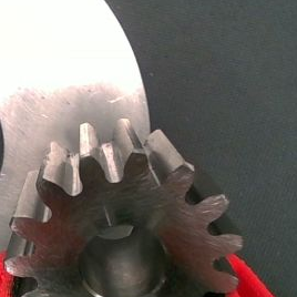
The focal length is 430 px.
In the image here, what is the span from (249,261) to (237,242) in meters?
0.080

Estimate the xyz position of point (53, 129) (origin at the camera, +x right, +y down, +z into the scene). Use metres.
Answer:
(-0.028, -0.006, 0.125)

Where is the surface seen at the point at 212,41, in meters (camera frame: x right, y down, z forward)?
(0.019, -0.033, 0.136)

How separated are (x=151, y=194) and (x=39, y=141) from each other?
0.065 m

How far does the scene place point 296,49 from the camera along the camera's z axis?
0.141 m

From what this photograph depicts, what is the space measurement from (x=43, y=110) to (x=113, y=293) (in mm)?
66

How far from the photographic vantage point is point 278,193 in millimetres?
147

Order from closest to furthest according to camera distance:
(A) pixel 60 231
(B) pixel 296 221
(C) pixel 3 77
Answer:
(A) pixel 60 231 → (C) pixel 3 77 → (B) pixel 296 221

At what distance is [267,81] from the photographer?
5.54 inches

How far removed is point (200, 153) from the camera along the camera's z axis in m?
0.140

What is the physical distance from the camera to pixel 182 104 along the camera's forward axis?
0.136 meters

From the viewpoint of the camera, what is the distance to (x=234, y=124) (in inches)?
5.54

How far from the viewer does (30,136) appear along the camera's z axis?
0.125 metres

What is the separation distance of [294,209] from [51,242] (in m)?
0.101

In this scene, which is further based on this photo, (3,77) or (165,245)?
(3,77)

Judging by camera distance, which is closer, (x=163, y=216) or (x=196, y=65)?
(x=163, y=216)

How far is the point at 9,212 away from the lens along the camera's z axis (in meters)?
0.127

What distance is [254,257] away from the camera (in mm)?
149

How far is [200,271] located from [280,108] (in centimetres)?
8.2

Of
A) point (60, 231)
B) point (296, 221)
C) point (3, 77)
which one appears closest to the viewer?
point (60, 231)

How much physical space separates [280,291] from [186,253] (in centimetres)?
9.3

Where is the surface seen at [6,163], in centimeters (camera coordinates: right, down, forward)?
(-4.3, 0.5, 12.5)

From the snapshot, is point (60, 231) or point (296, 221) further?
point (296, 221)
